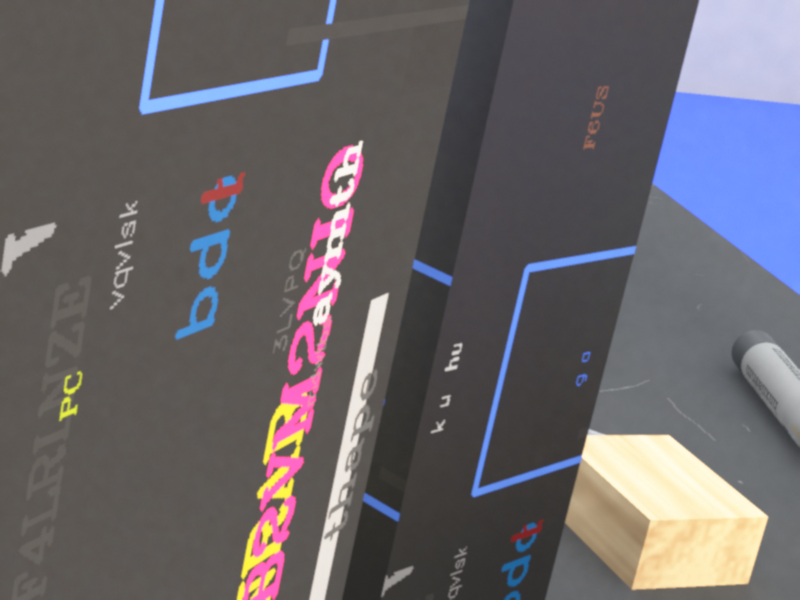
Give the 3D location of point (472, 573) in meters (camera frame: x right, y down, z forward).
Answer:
(0.017, 0.062, 0.389)

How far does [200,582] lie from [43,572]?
0.154 feet

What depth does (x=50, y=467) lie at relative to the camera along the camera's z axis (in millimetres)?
217

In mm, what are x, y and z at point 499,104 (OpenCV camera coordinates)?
(19, -38, 331)

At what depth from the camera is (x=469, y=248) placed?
34.1 cm

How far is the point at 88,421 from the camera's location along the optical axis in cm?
22.2

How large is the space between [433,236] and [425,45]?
0.071 m

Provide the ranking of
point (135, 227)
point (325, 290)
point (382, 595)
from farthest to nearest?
1. point (382, 595)
2. point (325, 290)
3. point (135, 227)

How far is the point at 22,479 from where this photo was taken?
21.2cm

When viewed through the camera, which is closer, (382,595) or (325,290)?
(325,290)

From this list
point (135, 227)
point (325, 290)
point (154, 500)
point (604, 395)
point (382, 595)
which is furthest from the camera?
point (604, 395)

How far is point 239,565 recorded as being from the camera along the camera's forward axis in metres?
0.278

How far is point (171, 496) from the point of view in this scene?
249 mm

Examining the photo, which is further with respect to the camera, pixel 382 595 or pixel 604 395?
pixel 604 395

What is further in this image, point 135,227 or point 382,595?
point 382,595

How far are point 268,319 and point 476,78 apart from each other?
9.2cm

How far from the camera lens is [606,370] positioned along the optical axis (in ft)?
2.096

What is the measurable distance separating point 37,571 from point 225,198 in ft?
0.184

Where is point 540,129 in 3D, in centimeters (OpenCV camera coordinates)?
(2.8, -3.4, 34.4)

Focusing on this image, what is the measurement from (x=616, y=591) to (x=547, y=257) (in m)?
0.143

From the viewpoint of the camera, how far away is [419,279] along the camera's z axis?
346 mm

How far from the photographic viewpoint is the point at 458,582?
1.265 ft

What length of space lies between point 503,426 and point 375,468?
3.3cm
